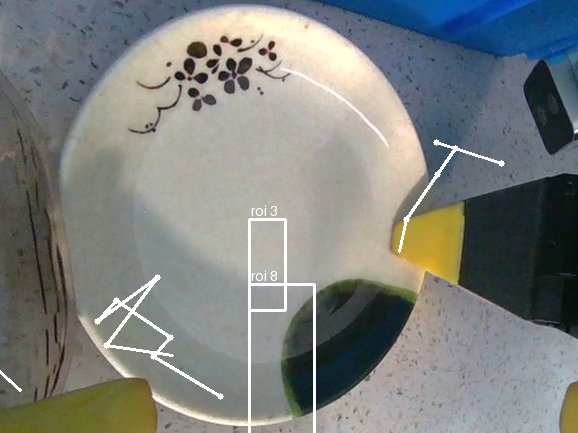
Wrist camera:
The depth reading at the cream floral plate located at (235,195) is 17 centimetres.
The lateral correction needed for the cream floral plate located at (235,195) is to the left.
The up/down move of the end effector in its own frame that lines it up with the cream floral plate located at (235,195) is 1 centimetre up.
